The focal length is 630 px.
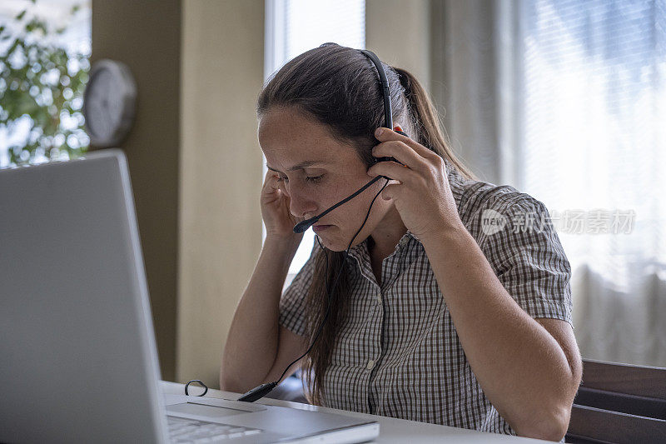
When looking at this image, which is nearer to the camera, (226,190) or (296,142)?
(296,142)

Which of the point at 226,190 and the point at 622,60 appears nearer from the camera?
the point at 622,60

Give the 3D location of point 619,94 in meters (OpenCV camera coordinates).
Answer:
(0.81, -0.36, 1.79)

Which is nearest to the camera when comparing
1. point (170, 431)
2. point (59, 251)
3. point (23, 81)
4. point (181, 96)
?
point (59, 251)

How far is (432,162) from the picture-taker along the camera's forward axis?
95cm

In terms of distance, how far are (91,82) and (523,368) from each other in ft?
7.52

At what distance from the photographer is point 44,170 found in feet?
1.54

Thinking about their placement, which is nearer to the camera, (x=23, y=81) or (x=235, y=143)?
(x=235, y=143)

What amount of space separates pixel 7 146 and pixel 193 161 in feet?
6.20

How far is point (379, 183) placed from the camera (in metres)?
1.10

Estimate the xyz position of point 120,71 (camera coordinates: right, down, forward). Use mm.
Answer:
(-830, -588, 2477)

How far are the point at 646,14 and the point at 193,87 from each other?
151 cm

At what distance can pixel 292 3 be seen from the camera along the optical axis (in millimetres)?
2680

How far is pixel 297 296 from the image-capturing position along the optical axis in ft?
4.37

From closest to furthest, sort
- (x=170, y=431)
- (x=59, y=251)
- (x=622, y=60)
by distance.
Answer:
(x=59, y=251) < (x=170, y=431) < (x=622, y=60)

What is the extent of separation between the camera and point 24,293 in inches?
19.7

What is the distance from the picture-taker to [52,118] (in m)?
3.45

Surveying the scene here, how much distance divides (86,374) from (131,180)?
2148 mm

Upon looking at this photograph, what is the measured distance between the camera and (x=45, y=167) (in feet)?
1.54

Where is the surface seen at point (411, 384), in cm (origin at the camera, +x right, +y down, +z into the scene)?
(12, 26, 100)

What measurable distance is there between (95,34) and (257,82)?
72 cm

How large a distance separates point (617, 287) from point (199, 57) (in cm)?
164

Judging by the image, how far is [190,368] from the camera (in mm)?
2354
